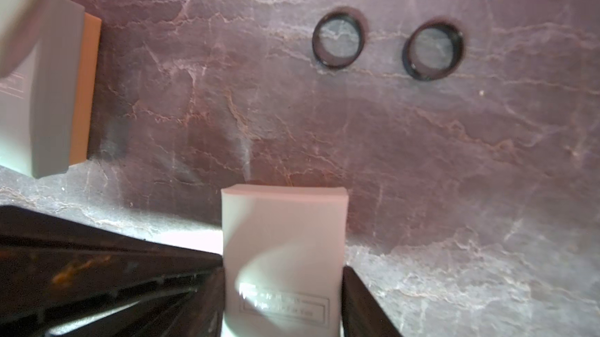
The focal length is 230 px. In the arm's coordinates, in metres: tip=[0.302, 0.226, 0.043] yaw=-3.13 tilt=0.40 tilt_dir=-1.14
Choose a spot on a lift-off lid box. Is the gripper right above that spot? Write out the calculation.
Lift-off lid box: at (285, 221)
Where the gripper would land: (279, 283)
Gap right in the image ≈ 0.002 m
Gap up in the image ≈ 0.026 m
Image right, in the arm's axes = (cos(yaw), sin(yaw)) = (cos(-3.13), sin(-3.13)) = (-1.000, -0.012)
Image up, in the arm's axes = (-sin(yaw), cos(yaw)) = (0.012, -1.000)
Move = gap right · image right + gap up · image up = 0.002 · (-1.000, -0.012) + 0.026 · (0.012, -1.000) = (-0.002, -0.026) m
Goal = tip + move = (0.302, 0.226) + (-0.002, -0.026) = (0.300, 0.200) m
Distance to move = √((-0.002)² + (-0.026)²) = 0.026 m
Lined up (within 0.02 m)? 0.026 ≥ 0.02, so no
